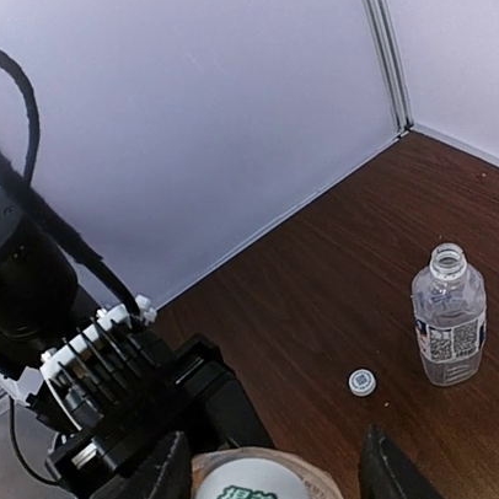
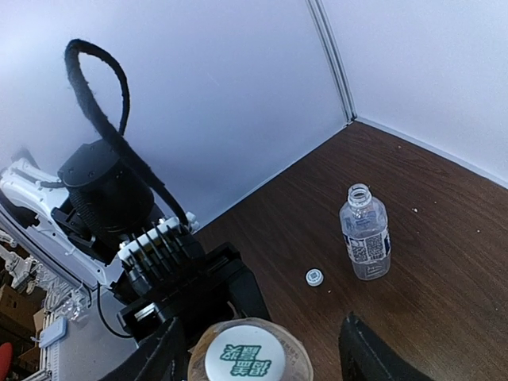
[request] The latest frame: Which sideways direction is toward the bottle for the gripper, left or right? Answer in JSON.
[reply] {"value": "right"}
